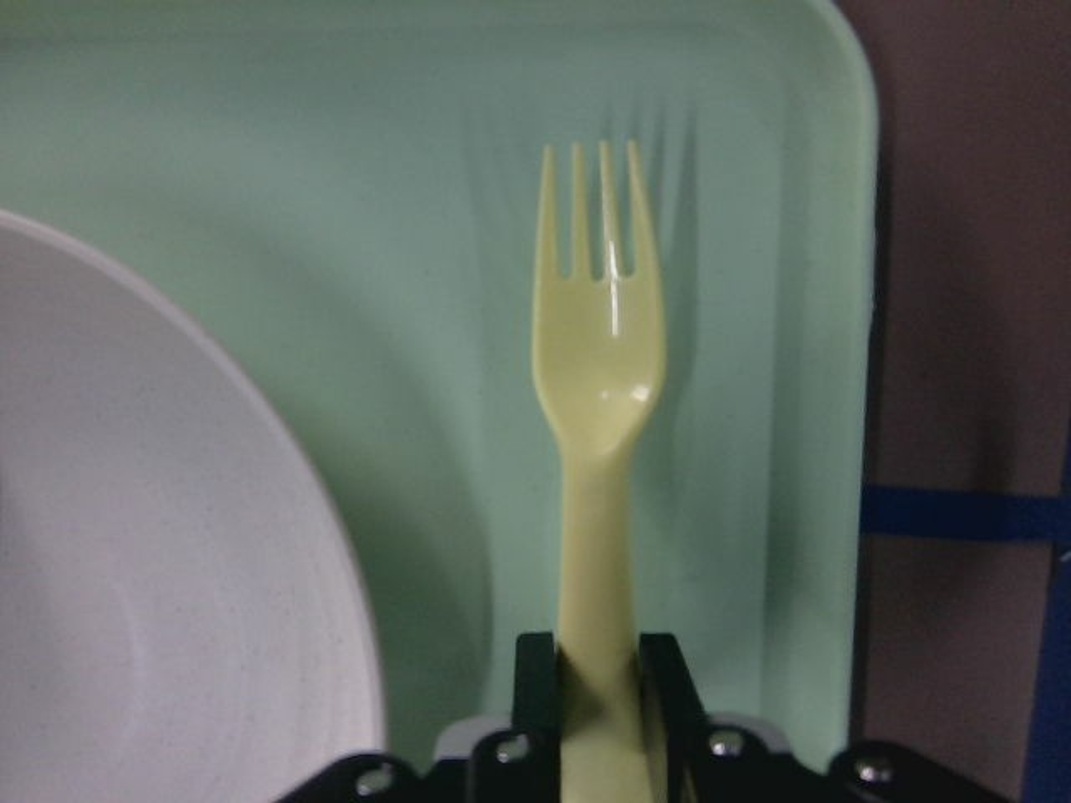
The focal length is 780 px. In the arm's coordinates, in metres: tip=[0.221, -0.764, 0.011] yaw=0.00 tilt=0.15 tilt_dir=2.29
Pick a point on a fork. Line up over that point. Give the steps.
Fork: pixel (596, 325)
Going straight down, the gripper lands at: (596, 683)
Error right in the image: about 0.002 m
Error up in the image: about 0.073 m
Image right, in the arm's axes = (cos(yaw), sin(yaw)) = (cos(0.00), sin(0.00)) = (1.000, 0.000)
Image up, in the arm's axes = (-sin(yaw), cos(yaw)) = (0.000, 1.000)
Move = error right * image right + error up * image up = 0.002 * (1.000, 0.000) + 0.073 * (0.000, 1.000) = (0.002, 0.073) m
Target = tip + move = (0.221, -0.764) + (0.002, 0.073) = (0.223, -0.691) m
Distance to move = sqrt(0.002^2 + 0.073^2) = 0.073 m
Lined up already (within 0.02 m)? 0.073 >= 0.02, so no
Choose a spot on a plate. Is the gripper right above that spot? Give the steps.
Plate: pixel (188, 643)
Going straight down, the gripper lands at: (596, 683)
Error right in the image: about -0.090 m
Error up in the image: about 0.007 m
Image right, in the arm's axes = (cos(yaw), sin(yaw)) = (cos(0.00), sin(0.00)) = (1.000, 0.000)
Image up, in the arm's axes = (-sin(yaw), cos(yaw)) = (0.000, 1.000)
Move = error right * image right + error up * image up = -0.090 * (1.000, 0.000) + 0.007 * (0.000, 1.000) = (-0.090, 0.007) m
Target = tip + move = (0.221, -0.764) + (-0.090, 0.007) = (0.131, -0.757) m
Distance to move = sqrt((-0.090)^2 + 0.007^2) = 0.090 m
Lined up (within 0.02 m)? 0.090 >= 0.02, so no
